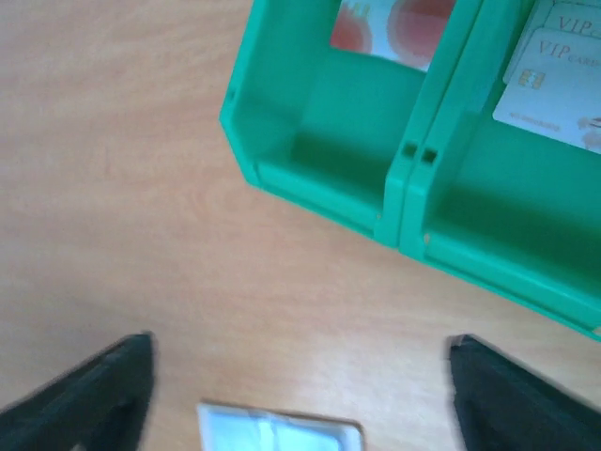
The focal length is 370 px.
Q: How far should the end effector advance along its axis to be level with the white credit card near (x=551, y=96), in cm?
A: Roughly 14.6 centimetres
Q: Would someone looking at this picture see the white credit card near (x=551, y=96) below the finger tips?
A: No
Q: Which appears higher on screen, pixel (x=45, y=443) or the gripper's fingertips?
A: The gripper's fingertips
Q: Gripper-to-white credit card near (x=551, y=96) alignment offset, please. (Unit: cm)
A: 14.1 centimetres right and 4.7 centimetres up
